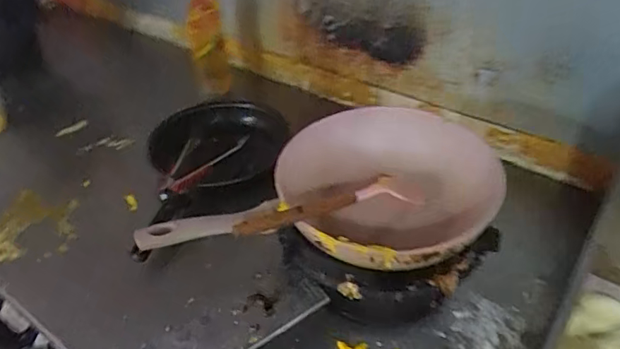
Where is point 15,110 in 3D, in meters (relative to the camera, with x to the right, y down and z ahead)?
(-0.737, -0.160, 1.267)

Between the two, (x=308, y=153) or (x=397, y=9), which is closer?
(x=308, y=153)

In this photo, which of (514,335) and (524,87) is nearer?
(514,335)

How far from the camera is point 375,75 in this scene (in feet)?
3.626

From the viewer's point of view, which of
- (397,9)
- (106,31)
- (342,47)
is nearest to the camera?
(397,9)

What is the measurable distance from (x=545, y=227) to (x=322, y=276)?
440 millimetres

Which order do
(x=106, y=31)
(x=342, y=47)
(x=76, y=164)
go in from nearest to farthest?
(x=342, y=47) → (x=76, y=164) → (x=106, y=31)

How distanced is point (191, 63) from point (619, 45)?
3.286 ft

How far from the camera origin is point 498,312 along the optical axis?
0.769m

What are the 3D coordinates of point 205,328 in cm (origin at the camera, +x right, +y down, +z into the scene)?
(-14.0, 20.7, 68.0)

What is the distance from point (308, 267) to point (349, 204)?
3.98 inches

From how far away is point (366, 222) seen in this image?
708 millimetres

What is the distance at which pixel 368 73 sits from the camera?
3.615 ft

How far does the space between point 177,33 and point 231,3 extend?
0.204 meters

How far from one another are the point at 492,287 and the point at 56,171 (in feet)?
3.261

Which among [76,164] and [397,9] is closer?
[397,9]

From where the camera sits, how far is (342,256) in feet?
2.031

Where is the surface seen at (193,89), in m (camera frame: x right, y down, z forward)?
(-0.322, -0.235, 1.395)

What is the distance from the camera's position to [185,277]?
867 millimetres

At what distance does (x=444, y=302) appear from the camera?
0.775 metres

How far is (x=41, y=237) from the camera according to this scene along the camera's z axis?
90.3 centimetres

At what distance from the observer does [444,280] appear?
62.6cm

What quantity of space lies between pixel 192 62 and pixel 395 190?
841mm
